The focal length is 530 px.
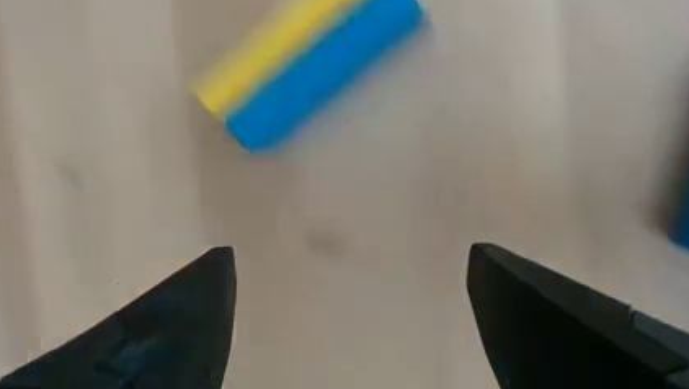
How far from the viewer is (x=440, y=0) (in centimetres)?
18.7

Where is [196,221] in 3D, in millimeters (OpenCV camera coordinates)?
(-62, 11, 217)

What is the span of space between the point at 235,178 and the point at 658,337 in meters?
0.166

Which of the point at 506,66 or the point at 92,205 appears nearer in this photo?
the point at 506,66

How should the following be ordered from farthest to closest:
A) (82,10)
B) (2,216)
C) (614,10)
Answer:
(2,216)
(82,10)
(614,10)

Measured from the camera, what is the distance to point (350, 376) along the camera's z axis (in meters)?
0.207

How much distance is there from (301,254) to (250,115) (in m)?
0.059

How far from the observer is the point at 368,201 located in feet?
0.653

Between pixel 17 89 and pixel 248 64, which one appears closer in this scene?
pixel 248 64

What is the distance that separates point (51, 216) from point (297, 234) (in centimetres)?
12.2

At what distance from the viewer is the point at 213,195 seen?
214mm

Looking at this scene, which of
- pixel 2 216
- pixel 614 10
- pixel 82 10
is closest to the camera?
pixel 614 10

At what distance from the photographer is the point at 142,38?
215 mm

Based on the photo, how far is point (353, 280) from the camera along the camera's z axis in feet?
0.667

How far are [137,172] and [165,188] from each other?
15 mm

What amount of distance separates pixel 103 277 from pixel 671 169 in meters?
0.224

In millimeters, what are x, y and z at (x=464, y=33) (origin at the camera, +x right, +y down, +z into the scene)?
(41, -56, 186)

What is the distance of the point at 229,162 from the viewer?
21.1 cm

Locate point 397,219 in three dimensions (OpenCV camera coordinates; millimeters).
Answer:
(19, 9, 197)

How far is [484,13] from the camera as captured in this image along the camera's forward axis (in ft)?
0.603

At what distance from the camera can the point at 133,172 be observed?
0.222 meters

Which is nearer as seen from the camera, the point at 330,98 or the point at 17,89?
the point at 330,98

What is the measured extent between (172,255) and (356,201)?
8.4cm
